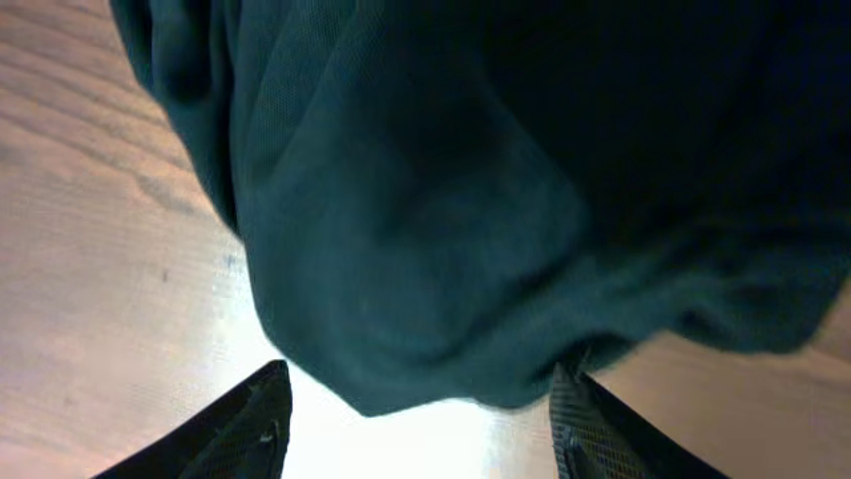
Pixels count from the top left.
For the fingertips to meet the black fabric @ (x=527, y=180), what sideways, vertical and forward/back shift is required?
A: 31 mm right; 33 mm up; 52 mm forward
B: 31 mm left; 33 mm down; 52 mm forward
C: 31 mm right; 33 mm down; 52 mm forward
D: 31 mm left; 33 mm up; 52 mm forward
A
